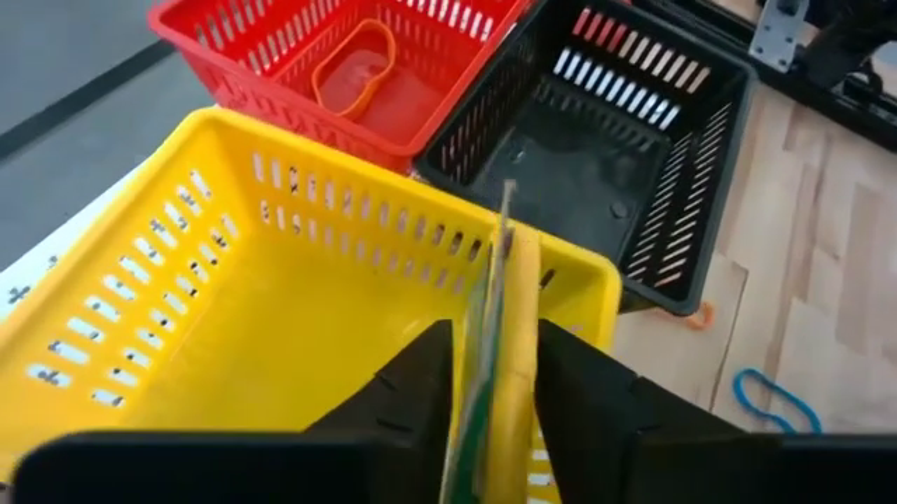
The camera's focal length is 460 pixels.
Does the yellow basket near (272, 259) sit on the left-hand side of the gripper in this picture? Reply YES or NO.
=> YES
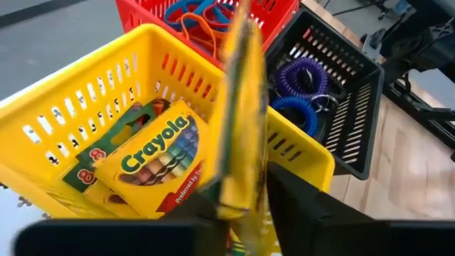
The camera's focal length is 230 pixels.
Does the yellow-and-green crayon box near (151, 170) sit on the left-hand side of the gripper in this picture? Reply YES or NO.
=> YES
